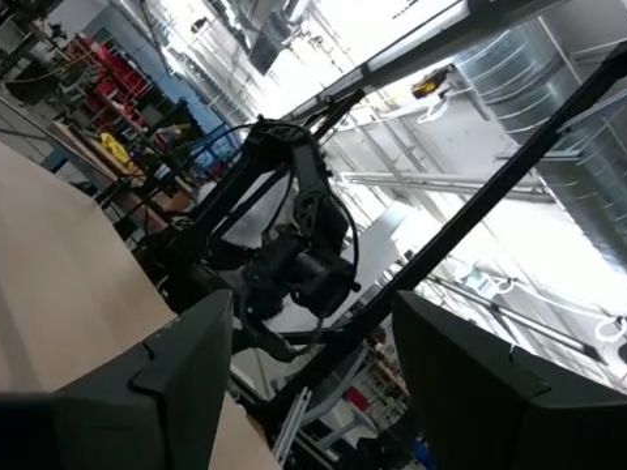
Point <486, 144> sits 3.4 m from the camera.
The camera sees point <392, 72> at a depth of 2.5 m.
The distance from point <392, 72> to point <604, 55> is 1.0 m.
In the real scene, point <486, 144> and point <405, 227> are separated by 1.5 m, point to point.
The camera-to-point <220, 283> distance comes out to 0.7 m.
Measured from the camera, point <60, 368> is 0.2 m away.
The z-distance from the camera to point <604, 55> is 2.2 m.
